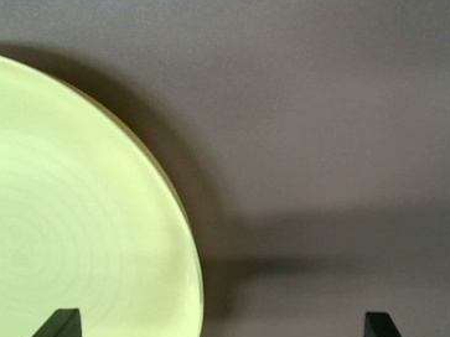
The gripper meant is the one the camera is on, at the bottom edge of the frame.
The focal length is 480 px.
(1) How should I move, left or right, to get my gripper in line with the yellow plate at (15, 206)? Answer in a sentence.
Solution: In this image, the yellow plate at (15, 206) sits on the gripper's left.
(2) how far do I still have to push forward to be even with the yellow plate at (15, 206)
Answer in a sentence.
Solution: For the fingertips to be even with the yellow plate at (15, 206), the arm must advance 4.2 centimeters.
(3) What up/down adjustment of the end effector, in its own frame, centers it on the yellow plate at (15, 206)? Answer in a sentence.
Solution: The up/down move of the end effector in its own frame that lines it up with the yellow plate at (15, 206) is 3.1 centimeters up.
